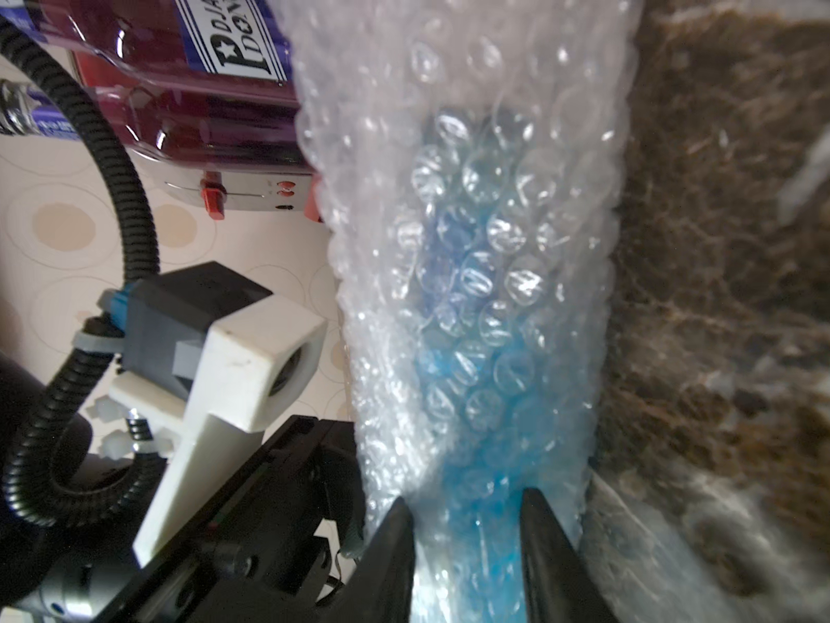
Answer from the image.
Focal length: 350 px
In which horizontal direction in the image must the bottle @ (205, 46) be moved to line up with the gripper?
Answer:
right
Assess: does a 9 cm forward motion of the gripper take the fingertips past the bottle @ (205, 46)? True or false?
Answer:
false
